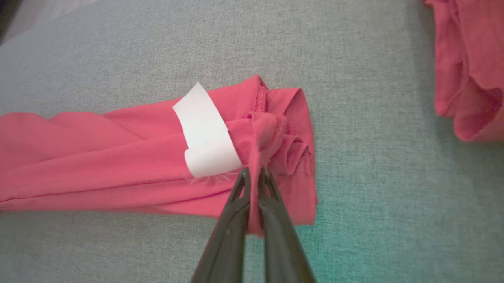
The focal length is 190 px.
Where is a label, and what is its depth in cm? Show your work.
Position in the image: (204, 134)
Edges: (185, 138), (224, 122)
Span in the image = √((224 − 185)² + (138 − 122)²) = 42 px
True span ≈ 2.6 cm
Depth = focal length × true span ÷ span in the image = 190 × 2.6 ÷ 42 = 11.8 cm
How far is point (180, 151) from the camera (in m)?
0.12
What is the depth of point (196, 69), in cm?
17.0
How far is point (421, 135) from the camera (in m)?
0.12
